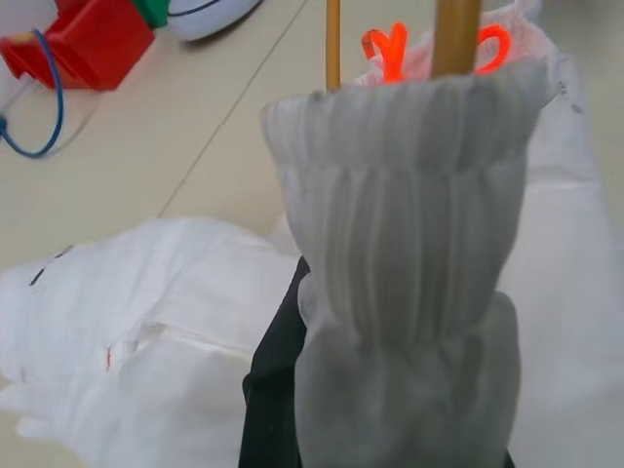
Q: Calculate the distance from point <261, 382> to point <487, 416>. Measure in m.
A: About 0.036 meters.
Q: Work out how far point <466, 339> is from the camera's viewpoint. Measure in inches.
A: About 2.5 inches.
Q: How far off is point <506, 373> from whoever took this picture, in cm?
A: About 6.6 centimeters.
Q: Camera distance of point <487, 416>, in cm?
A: About 6.0 centimeters.
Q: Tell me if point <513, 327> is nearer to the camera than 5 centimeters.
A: Nope.
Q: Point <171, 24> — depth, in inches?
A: About 15.7 inches.
